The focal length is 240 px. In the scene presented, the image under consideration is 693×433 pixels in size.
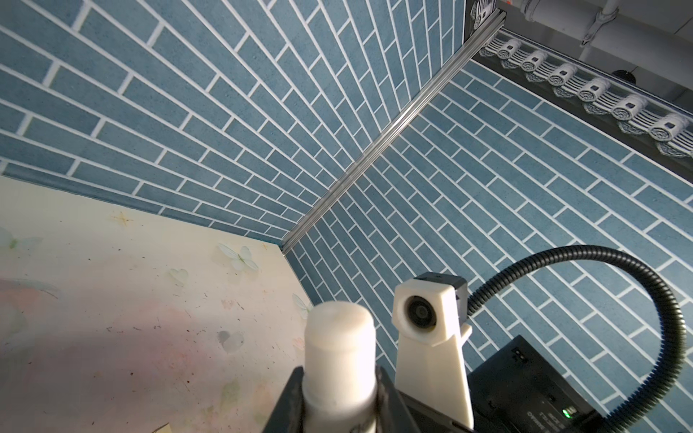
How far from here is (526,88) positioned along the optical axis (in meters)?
0.65

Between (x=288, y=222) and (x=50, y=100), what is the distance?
56.9cm

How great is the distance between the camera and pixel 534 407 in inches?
6.65

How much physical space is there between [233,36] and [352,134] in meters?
0.38

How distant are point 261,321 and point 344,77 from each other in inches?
21.83

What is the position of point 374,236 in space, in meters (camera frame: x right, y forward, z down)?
(0.118, 0.766, 0.001)

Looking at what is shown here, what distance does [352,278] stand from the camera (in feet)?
2.55

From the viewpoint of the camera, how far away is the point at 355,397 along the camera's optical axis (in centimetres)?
7.4

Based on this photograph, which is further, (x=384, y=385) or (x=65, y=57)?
(x=65, y=57)

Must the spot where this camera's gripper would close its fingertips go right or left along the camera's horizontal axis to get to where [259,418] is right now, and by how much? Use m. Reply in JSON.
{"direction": "left", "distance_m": 0.122}

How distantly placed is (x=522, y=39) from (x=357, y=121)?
50.4 centimetres

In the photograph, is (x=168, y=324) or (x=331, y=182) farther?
(x=331, y=182)

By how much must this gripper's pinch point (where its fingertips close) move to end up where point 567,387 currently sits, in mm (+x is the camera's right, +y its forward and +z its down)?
(157, 70, 44)

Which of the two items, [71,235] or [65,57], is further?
[71,235]

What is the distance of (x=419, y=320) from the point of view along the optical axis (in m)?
0.15

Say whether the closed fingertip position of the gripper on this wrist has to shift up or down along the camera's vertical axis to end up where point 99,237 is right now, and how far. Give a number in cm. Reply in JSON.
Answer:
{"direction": "up", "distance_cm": 5.1}

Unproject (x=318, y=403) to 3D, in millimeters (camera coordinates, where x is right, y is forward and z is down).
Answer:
(-5, 73, 47)

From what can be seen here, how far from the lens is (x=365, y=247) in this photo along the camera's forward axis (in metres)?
0.77

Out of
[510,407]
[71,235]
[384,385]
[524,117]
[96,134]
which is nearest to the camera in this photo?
[384,385]

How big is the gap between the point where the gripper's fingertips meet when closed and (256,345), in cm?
44.3

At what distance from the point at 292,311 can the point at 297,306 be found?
3.5cm

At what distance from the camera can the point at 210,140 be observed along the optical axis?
19.36 inches

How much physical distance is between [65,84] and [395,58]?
0.63 meters

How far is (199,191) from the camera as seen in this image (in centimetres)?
56.1

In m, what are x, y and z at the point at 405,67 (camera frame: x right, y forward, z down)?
(0.183, 0.650, -0.424)

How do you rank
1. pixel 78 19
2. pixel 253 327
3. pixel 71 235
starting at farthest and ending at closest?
pixel 253 327, pixel 71 235, pixel 78 19

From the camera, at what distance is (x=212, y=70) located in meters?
0.41
